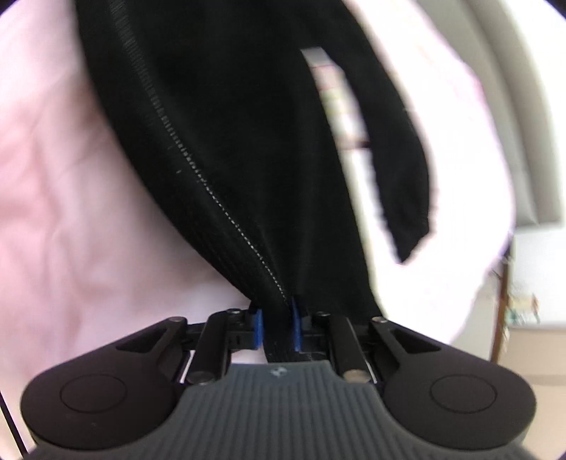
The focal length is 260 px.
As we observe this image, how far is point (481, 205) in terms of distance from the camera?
0.581 meters

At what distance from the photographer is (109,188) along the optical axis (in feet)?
0.448

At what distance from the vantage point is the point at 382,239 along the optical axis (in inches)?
12.56

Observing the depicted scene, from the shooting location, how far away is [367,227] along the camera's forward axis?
297 millimetres

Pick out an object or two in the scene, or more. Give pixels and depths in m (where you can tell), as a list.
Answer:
- wooden shelf (502, 311): 0.888 m
- sheet (53, 195)

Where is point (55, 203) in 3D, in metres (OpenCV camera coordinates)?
(-0.135, -0.021, 0.114)

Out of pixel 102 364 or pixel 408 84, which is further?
pixel 408 84

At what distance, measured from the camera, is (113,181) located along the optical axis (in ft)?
0.452

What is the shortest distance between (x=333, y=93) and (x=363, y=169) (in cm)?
9.6

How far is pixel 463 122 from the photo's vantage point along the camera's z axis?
560 millimetres

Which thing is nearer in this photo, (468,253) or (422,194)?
(422,194)

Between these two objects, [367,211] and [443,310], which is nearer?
[367,211]

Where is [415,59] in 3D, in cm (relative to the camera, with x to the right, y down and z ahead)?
(31.4, -42.3, 45.9)

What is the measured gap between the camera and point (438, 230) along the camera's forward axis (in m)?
0.427

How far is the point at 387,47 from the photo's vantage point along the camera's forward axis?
0.386 m

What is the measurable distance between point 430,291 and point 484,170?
21.03 inches

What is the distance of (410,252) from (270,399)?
14.61 inches

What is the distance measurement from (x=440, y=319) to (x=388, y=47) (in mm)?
520
